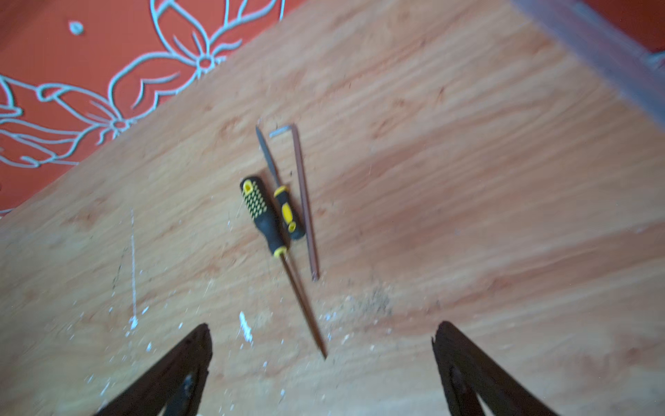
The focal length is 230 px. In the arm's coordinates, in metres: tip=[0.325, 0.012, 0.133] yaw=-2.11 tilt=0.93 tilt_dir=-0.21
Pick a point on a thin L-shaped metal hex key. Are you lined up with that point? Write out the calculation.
Thin L-shaped metal hex key: at (304, 201)
Where the gripper would land if it went straight down: (379, 318)
Offset right in the picture ≈ -0.070 m
Offset up in the picture ≈ 0.109 m
Picture right, in the arm's axes = (cos(yaw), sin(yaw)) = (cos(-2.11), sin(-2.11)) = (-0.513, -0.858)
Picture up, in the arm's axes = (-sin(yaw), cos(yaw)) = (0.858, -0.513)
Move = offset right × picture right + offset up × picture up = -0.070 × (-0.513, -0.858) + 0.109 × (0.858, -0.513) = (0.129, 0.004) m
Target = tip + move = (0.325, 0.012) + (0.129, 0.004) = (0.454, 0.016) m
Length of the move = √(0.129² + 0.004²) = 0.129 m
Lined up (within 0.02 m)? 0.129 ≥ 0.02, so no
